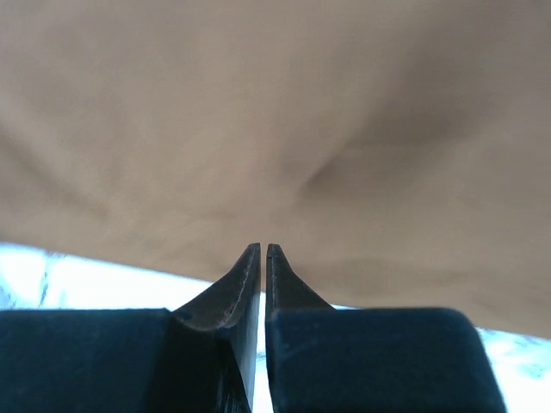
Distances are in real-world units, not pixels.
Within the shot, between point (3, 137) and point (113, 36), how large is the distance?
10.6cm

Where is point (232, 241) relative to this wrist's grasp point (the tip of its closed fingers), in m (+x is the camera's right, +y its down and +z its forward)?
(-0.021, 0.000, 0.050)

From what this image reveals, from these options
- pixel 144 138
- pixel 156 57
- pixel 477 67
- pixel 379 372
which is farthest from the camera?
pixel 144 138

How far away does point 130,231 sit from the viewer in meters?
0.214

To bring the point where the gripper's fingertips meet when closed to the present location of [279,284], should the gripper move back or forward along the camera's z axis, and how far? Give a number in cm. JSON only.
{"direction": "back", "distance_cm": 5.1}

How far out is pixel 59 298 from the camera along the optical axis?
26.4 cm

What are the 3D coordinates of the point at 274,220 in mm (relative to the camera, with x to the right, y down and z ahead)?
(-2, 7, 187)

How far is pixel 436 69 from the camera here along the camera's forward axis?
0.449 ft

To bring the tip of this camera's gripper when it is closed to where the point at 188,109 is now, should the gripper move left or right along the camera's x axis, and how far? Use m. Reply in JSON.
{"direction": "left", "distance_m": 0.038}

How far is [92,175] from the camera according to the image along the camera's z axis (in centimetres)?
20.1

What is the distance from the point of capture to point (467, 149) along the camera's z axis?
0.148 metres

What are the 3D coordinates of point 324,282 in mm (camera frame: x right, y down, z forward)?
(27, 44, 198)

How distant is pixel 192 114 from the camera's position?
16.9 centimetres

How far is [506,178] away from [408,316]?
0.486 feet

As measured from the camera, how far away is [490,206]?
157mm

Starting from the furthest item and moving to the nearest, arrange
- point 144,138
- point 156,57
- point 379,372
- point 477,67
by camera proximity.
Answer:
1. point 144,138
2. point 156,57
3. point 477,67
4. point 379,372

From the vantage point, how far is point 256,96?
0.519 feet

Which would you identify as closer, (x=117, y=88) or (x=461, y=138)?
(x=461, y=138)

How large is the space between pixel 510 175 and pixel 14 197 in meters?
0.291

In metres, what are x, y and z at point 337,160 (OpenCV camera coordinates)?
(0.029, -0.023, 0.163)

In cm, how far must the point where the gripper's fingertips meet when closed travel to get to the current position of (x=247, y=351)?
5.6

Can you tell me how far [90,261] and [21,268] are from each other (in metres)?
0.071

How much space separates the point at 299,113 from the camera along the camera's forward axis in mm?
157

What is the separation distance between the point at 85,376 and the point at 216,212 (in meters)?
0.164

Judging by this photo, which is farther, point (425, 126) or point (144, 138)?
point (144, 138)

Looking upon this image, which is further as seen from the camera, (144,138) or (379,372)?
(144,138)

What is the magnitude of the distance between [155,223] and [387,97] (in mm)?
148
